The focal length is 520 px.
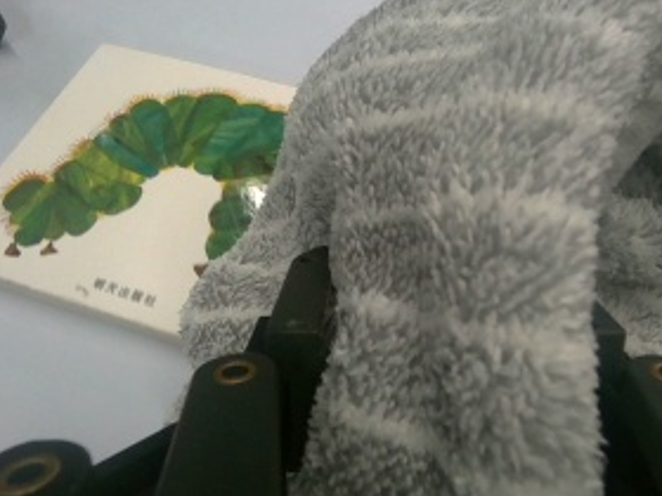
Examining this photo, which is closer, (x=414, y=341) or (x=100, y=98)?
(x=414, y=341)

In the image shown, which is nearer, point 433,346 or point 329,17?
point 433,346

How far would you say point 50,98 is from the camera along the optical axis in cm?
27.5

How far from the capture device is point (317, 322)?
0.074 meters

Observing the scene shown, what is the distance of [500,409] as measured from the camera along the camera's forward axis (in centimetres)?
5.3

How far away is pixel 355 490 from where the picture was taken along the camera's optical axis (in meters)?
0.066

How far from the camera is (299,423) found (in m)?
0.073

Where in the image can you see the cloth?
(490, 211)

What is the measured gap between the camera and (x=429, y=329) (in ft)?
0.205

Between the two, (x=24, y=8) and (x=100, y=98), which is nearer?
(x=100, y=98)

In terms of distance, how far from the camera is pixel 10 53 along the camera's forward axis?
0.294 m

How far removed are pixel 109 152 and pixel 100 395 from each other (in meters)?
0.104

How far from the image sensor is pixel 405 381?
6.4cm

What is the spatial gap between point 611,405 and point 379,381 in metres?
0.032

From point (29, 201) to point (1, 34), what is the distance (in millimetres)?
123

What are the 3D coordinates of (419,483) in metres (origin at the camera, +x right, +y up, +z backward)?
(0.011, -0.028, -0.061)

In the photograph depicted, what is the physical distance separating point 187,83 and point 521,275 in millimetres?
230

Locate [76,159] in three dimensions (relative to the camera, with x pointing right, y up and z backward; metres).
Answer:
(-0.109, 0.038, -0.232)
